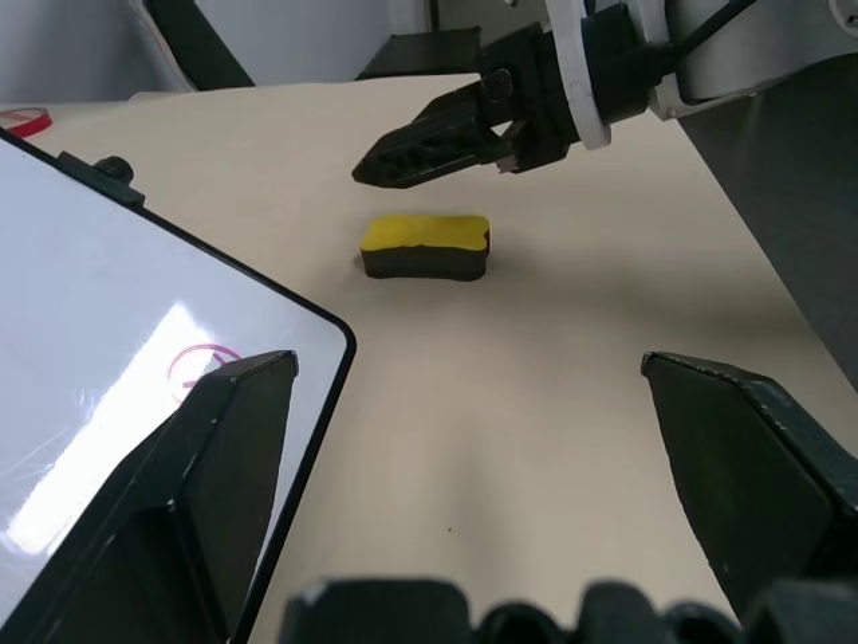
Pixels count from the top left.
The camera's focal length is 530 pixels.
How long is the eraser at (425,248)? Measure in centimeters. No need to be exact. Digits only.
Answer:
7
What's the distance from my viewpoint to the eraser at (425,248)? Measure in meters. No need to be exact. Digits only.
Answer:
0.29
